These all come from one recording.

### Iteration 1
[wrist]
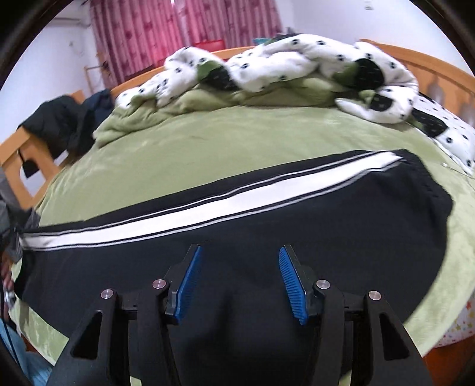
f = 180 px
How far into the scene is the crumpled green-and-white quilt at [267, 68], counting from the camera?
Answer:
46.9 cm
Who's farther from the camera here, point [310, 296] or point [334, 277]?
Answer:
Point [334, 277]

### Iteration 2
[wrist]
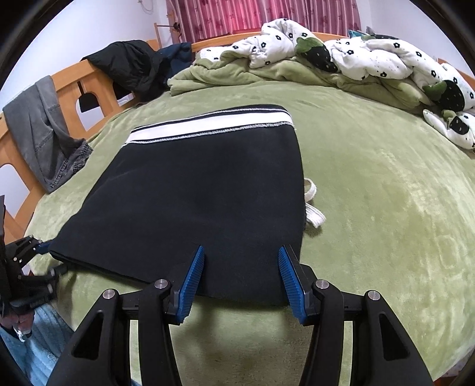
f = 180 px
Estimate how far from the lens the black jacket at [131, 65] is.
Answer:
58.1 cm
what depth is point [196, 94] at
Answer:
64.8 cm
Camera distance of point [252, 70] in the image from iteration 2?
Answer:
61.6 cm
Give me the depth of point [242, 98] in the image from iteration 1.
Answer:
60.6 cm
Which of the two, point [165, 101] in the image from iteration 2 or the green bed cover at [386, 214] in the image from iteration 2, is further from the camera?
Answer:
Point [165, 101] in the image from iteration 2
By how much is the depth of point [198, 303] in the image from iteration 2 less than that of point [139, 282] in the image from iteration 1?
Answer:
4.9 cm
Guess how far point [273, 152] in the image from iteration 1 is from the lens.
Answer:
36.0 cm
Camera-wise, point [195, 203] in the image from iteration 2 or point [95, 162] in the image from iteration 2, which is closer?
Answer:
Point [195, 203] in the image from iteration 2
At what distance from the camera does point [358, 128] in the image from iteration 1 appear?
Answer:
40.2 cm
